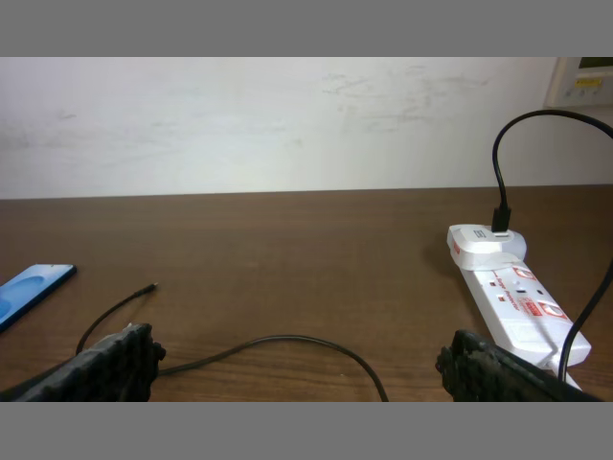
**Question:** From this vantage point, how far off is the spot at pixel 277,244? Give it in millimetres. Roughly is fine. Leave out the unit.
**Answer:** 467

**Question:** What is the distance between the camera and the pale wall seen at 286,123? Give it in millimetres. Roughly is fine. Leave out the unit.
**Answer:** 574

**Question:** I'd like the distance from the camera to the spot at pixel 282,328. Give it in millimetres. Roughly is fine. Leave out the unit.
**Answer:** 322

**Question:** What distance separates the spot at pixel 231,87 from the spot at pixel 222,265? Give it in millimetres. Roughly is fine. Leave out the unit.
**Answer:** 327

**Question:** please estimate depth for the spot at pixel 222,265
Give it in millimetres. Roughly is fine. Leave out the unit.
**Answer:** 430

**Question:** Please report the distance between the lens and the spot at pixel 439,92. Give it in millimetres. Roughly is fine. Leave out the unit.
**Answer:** 523

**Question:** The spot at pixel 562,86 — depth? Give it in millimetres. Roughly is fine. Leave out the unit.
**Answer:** 487

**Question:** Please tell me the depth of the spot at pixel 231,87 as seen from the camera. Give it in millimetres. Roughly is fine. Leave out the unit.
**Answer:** 552

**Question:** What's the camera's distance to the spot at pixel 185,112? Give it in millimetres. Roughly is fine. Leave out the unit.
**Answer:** 581

